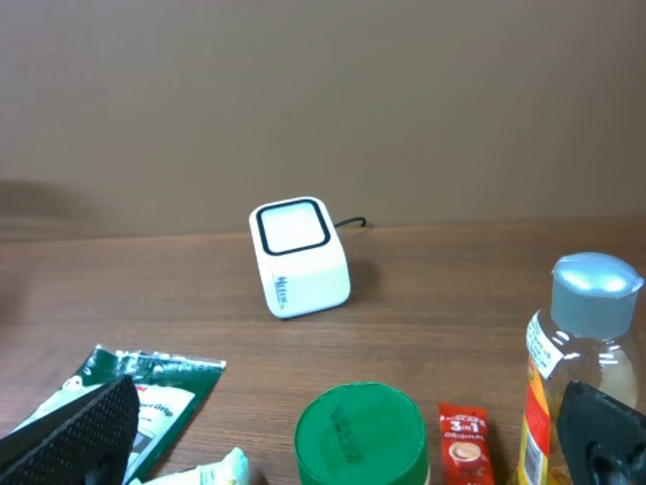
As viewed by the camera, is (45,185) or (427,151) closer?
(427,151)

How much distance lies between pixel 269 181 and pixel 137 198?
0.742 feet

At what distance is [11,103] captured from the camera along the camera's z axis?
2.222ft

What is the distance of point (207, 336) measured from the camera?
0.451 metres

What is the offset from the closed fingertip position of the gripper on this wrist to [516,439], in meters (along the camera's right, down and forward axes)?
(0.126, 0.099, 0.193)

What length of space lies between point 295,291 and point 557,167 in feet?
1.236

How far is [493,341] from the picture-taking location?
377mm

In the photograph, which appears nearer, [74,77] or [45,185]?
[74,77]

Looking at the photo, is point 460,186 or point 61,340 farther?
point 460,186

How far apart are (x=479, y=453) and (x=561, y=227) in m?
0.393

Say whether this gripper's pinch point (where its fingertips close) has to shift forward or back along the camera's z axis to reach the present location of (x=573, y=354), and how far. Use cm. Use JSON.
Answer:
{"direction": "forward", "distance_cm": 8.1}

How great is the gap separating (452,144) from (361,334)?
0.967 ft

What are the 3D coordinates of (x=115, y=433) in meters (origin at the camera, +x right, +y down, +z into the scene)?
(-0.041, 0.038, 0.089)

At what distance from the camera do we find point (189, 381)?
38.6 cm

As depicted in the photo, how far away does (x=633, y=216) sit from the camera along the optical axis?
1.807 feet

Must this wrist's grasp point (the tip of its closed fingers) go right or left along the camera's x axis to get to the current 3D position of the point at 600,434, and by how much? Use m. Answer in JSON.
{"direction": "right", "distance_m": 0.046}

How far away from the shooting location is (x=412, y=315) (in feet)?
1.409

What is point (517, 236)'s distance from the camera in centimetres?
54.7

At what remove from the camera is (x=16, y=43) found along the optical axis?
631 millimetres

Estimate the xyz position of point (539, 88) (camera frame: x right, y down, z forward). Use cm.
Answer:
(26.3, -18.7, 51.2)

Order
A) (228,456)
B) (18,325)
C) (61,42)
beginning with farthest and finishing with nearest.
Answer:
(61,42), (18,325), (228,456)

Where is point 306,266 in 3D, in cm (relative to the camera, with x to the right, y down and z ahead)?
(-1.6, 2.4, 44.0)

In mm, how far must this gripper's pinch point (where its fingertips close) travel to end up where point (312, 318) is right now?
359

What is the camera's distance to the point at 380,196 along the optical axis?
61.6cm

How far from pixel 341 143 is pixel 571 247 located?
0.320 m

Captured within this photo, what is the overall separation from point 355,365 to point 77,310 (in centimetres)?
36.2

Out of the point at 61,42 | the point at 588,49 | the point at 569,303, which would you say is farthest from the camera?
the point at 61,42
